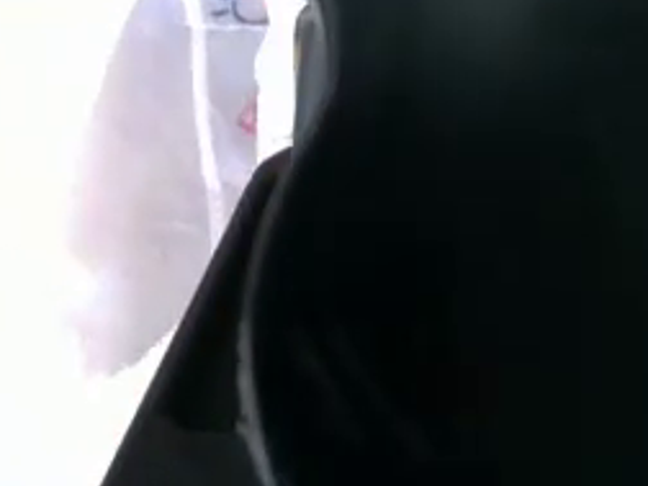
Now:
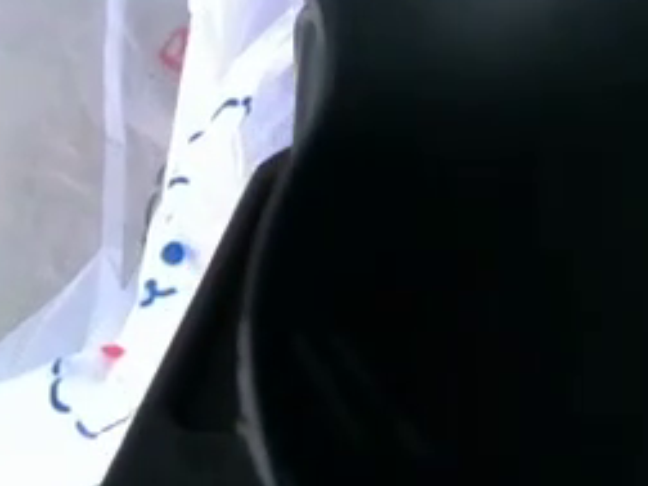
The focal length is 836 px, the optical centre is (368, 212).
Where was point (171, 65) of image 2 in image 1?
[248, 130]
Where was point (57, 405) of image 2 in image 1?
hidden
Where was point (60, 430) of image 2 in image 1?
hidden
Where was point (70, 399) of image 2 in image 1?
hidden
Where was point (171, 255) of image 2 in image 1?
hidden
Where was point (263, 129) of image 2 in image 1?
hidden
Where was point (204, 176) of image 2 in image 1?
hidden
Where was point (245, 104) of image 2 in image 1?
hidden
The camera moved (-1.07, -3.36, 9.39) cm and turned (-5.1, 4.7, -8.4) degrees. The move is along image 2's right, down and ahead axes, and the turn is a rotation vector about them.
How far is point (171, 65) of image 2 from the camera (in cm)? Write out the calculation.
In image 1: (248, 130)
Lens distortion: small
Without the rotation = (248, 130) rotated by (5.1, -4.7, 8.4) degrees = (194, 30)
Disparity in y = 30 - 65 = -35 px
Pixels from centre = 30 - 212 = -182 px
Depth = (focal length × move down - pixels from centre × move ahead) / disparity = (836 × (-3.36) - (-182) × 9.39) / (-35) = (-2808.96 - (-1708.98)) / (-35) = -1099.98 / (-35) = 31.4 cm
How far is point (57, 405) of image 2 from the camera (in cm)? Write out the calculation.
In image 1: hidden, so can't triangulate
Estimated depth ≈ 20.1 cm
